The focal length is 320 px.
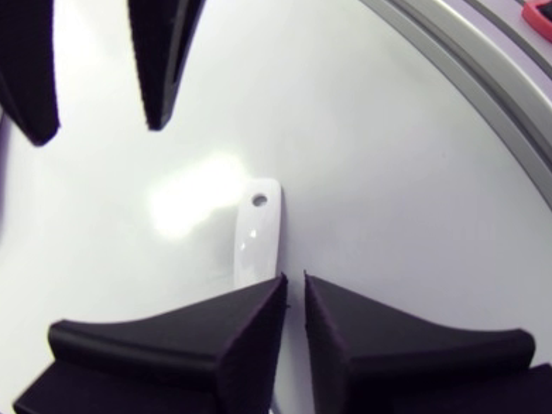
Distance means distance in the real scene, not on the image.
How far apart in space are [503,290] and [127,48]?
10.40 inches

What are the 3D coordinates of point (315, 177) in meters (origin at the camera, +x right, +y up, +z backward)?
(0.017, 0.012, -0.133)

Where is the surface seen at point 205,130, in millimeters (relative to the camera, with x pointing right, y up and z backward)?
(-35, 37, -151)

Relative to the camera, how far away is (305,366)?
0.106 meters

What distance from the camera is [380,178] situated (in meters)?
0.128

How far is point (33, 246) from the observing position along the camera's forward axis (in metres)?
0.145

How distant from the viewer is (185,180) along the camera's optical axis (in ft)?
0.468

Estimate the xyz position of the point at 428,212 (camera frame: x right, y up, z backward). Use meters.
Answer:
(0.062, -0.003, -0.120)

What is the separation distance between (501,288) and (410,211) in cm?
5.2

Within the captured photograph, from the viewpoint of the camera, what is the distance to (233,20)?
0.184 m

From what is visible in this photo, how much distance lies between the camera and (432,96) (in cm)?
14.0

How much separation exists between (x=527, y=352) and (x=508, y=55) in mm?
123

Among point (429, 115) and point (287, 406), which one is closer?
point (287, 406)

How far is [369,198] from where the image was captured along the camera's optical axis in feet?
0.413

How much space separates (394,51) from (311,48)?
0.154 feet

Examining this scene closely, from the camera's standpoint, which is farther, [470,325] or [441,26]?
[441,26]

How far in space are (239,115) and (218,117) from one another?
1.1cm

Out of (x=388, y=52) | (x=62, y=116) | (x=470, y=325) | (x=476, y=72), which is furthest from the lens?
(x=62, y=116)

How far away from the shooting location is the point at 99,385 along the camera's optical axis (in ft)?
0.122

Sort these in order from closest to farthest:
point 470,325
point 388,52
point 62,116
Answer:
point 470,325, point 388,52, point 62,116

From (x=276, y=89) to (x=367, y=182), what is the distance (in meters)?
0.068

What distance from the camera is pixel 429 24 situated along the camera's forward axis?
0.134 metres

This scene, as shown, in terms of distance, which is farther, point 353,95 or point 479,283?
point 353,95
